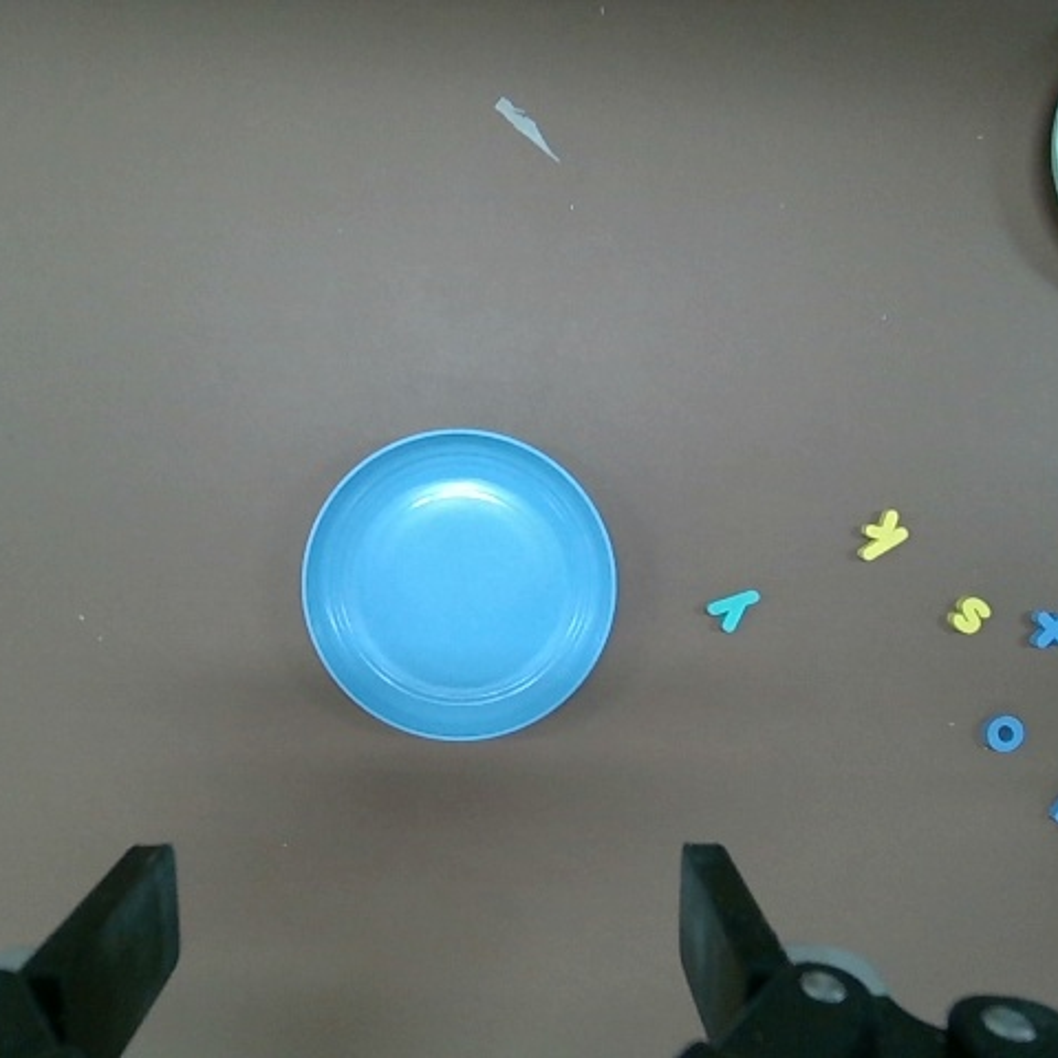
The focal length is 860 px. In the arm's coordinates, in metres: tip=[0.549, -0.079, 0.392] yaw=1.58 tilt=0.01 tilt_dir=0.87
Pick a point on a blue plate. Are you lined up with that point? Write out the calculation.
Blue plate: at (459, 587)
Going straight down, the gripper lands at: (466, 578)
Error right in the picture ~ -0.004 m
Error up in the picture ~ -0.005 m
Picture right, in the arm's axes = (cos(yaw), sin(yaw)) = (cos(1.58), sin(1.58)) = (-0.009, 1.000)
Picture up, in the arm's axes = (-sin(yaw), cos(yaw)) = (-1.000, -0.009)
Move = error right * picture right + error up * picture up = -0.004 * (-0.009, 1.000) + (-0.005) * (-1.000, -0.009) = (0.005, -0.004) m
Target = tip + move = (0.549, -0.079) + (0.005, -0.004) = (0.554, -0.083) m
Length of the move = sqrt(0.005**2 + (-0.004)**2) = 0.006 m
Lined up (within 0.02 m)? 0.006 < 0.02, so yes
